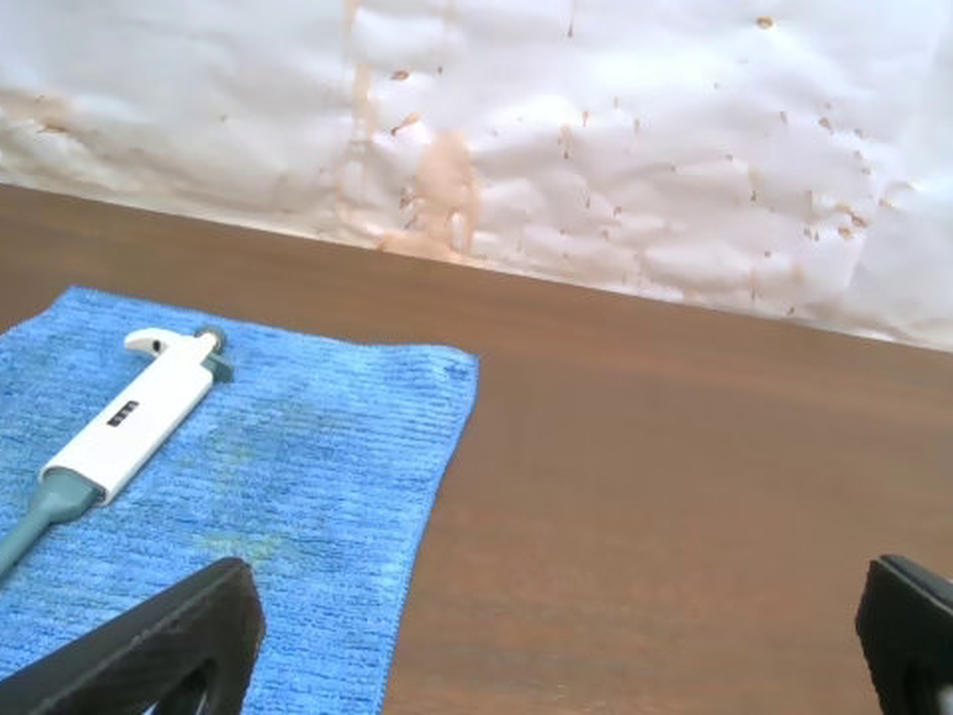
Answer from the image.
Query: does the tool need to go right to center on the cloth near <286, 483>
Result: Nope
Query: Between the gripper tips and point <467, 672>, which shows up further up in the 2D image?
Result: The gripper tips
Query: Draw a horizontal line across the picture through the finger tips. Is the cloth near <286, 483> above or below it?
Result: Above
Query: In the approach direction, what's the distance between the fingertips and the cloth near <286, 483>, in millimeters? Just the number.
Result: 186
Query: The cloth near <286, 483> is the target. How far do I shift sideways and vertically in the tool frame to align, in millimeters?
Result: 145 to the left, 129 down
